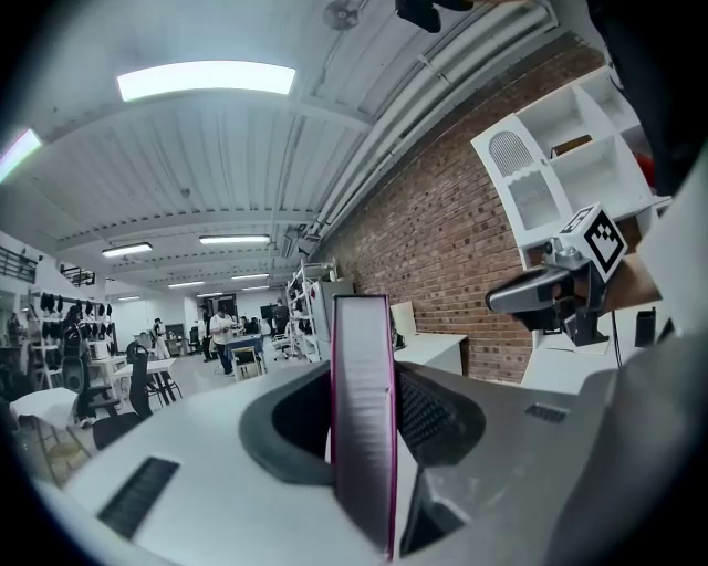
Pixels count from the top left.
The difference in camera distance, point [232, 195] minus point [361, 387], is 1.84 metres.
The difference in camera distance, point [306, 321] minus point [500, 184], is 2.20 metres.
The difference in camera distance, point [259, 227] minus point [436, 175], is 1.63 metres.
The estimated depth of point [206, 296] from the camera is 3.49 metres.
